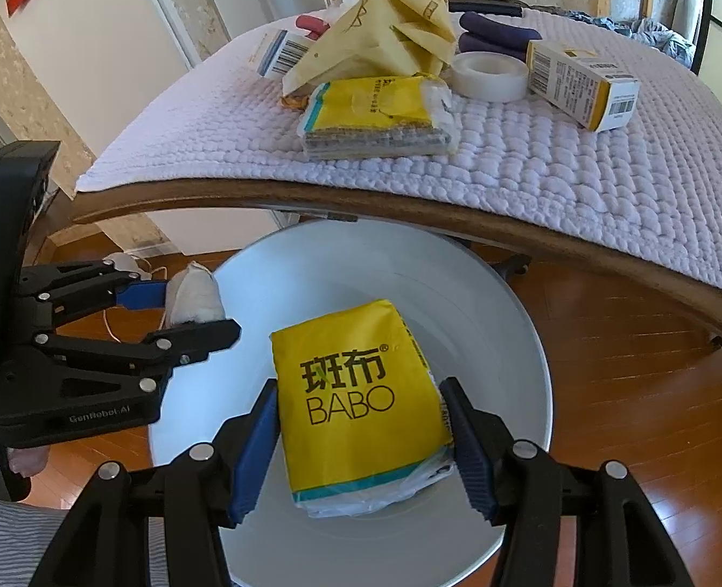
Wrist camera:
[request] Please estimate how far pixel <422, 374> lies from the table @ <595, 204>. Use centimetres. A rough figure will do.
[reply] approx. 10 cm
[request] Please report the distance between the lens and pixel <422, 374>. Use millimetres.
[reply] approx. 109 mm
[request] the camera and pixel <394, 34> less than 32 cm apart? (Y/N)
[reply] Y
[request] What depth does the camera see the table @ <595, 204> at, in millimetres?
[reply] approx. 114 mm
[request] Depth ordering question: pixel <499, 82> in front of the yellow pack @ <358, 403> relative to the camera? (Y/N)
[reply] N
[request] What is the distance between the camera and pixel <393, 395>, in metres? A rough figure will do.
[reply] approx. 0.10 m
